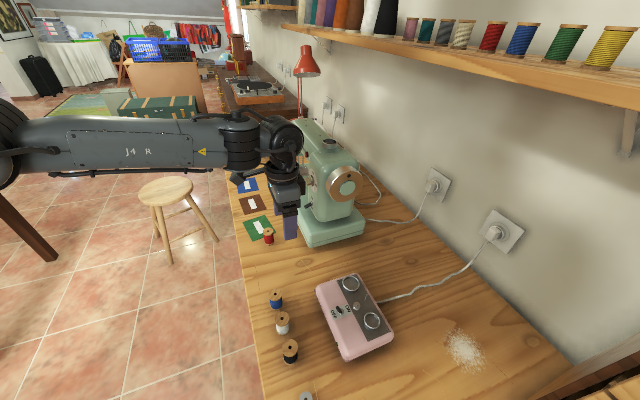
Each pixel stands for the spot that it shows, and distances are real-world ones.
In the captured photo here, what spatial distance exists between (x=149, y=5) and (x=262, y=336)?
686.3cm

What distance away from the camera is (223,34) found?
18.968 ft

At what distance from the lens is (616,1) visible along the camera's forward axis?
0.373 meters

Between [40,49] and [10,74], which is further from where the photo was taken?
[40,49]

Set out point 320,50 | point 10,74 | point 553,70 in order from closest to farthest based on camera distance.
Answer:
1. point 553,70
2. point 320,50
3. point 10,74

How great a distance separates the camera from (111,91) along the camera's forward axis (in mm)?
3173

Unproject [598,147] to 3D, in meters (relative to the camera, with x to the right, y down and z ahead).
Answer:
(0.490, -0.092, 0.421)

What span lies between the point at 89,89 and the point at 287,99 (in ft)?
16.932

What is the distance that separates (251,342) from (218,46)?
22.184ft

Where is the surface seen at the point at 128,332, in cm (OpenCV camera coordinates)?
(-97.5, 67.4, 121.9)

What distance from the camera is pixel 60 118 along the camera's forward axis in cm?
27.5

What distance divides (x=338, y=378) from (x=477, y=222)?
531mm

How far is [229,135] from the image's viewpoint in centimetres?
35.7

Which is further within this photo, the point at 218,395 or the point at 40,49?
the point at 40,49

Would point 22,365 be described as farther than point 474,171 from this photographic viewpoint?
Yes

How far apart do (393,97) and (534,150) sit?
0.496 m

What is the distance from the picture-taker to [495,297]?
625 mm

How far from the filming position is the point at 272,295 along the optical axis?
550 mm

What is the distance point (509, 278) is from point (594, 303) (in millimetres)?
154

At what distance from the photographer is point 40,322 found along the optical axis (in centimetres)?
123.8

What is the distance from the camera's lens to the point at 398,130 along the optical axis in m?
0.890

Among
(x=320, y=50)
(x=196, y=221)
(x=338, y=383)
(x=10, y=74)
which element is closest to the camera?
(x=338, y=383)

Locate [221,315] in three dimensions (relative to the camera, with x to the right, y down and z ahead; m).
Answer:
(-0.538, 0.631, 1.308)
